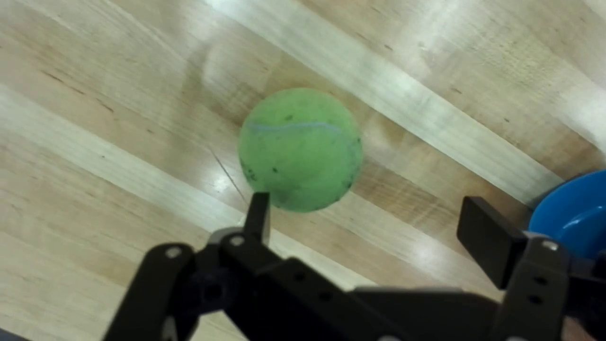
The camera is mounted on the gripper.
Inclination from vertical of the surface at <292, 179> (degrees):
82
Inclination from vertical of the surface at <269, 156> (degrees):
66
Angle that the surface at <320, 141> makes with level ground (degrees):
24
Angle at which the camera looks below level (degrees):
69
